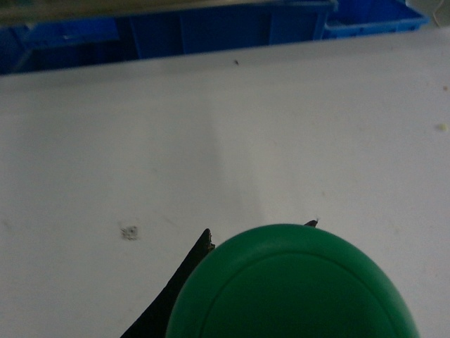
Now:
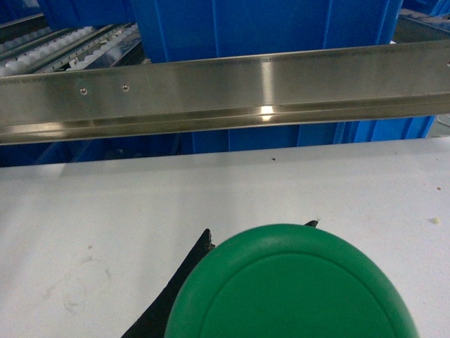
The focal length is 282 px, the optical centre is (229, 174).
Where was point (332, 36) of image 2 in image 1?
out of view
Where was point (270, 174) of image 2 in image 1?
[232, 81]
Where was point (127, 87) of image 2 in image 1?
out of view
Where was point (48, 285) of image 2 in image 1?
out of view
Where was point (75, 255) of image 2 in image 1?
out of view
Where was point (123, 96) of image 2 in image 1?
out of view
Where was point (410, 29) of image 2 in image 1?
out of view
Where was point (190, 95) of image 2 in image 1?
out of view
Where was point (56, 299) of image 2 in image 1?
out of view
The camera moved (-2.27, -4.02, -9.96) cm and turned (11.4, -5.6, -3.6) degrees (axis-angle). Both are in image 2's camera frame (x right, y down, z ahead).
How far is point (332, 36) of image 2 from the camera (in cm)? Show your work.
Same point in image 1: out of view, so can't triangulate
Depth by eye ≈ 34.6 cm
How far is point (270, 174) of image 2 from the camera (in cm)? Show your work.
Same point in image 1: (232, 81)
Lens distortion: small
Without the rotation = (232, 81) rotated by (-11.4, 5.6, 3.6) degrees = (263, 141)
Parallax in y = 141 - 174 = -33 px
Pixels from centre = 141 - 174 = -33 px
Depth = (focal length * move down - pixels from centre * move ahead) / parallax = (282 * (-4.02) - (-33) * (-9.96)) / (-33) = (-1133.64 - 328.68) / (-33) = -1462.32 / (-33) = 44.3 cm
